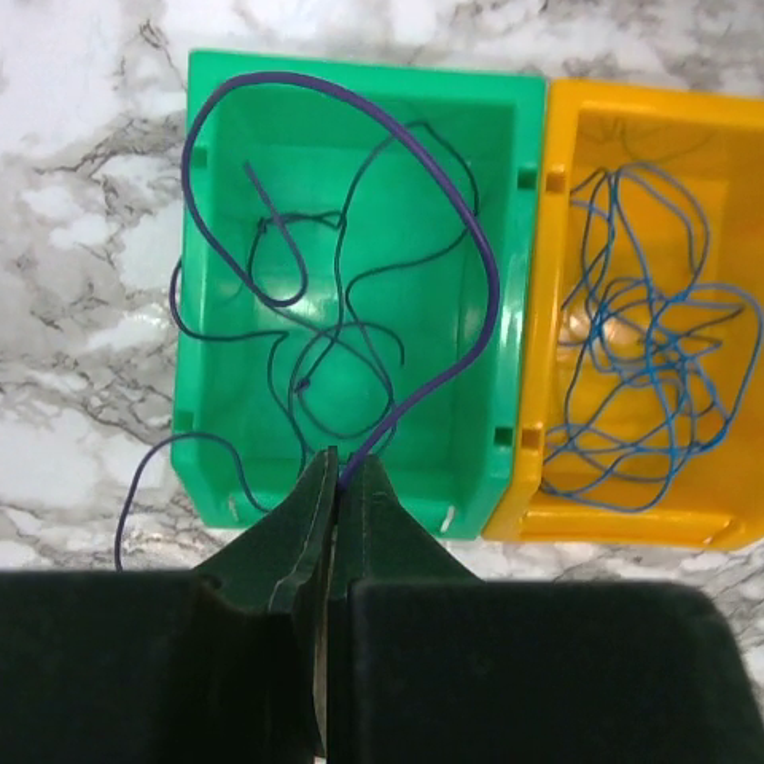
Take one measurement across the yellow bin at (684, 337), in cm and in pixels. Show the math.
Physical size ≈ 17.7 cm
Edge pixels: (655, 542), (719, 96)
Size in the image = √((719 − 655)² + (542 − 96)²) = 451 px
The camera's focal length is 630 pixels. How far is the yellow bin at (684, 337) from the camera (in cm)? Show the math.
Distance from the camera = focal length × physical size / size in the image = 630 × 17.7 / 451 = 24.7 cm
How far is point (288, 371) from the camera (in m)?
0.291
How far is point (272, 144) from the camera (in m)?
0.276
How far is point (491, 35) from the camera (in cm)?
28.0
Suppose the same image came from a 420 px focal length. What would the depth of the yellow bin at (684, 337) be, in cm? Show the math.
Distance from the camera = focal length × physical size / size in the image = 420 × 17.7 / 451 = 16.5 cm
